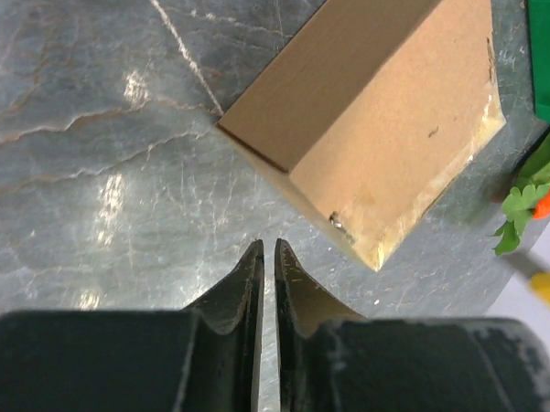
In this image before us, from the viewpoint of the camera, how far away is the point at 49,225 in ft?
0.49

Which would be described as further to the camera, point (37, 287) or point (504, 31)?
point (504, 31)

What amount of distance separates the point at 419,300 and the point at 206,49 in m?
0.41

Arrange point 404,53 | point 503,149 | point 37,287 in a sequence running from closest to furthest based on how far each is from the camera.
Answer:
point 404,53, point 37,287, point 503,149

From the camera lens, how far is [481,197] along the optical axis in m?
0.40

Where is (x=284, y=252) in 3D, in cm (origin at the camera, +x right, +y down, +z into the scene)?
(0.3, 1.7, 12.9)

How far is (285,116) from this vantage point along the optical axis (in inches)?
5.63

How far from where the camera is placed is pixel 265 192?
209 millimetres

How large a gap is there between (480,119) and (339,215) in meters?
0.10

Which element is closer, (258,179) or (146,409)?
(146,409)

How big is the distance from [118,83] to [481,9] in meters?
0.15

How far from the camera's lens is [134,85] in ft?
0.46

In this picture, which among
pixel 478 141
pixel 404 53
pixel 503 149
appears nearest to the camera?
pixel 404 53

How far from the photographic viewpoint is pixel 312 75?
147 mm

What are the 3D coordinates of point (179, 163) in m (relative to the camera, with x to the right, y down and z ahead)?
(-0.045, -0.020, 0.169)

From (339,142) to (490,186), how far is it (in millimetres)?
347

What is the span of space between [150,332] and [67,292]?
160 mm

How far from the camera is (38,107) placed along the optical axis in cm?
12.6

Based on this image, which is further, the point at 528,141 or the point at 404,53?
the point at 528,141

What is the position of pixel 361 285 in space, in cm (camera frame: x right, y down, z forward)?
(8.1, 7.5, 33.6)

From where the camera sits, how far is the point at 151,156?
6.28 inches

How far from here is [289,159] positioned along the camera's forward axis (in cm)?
13.0

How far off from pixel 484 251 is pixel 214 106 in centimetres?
48.4
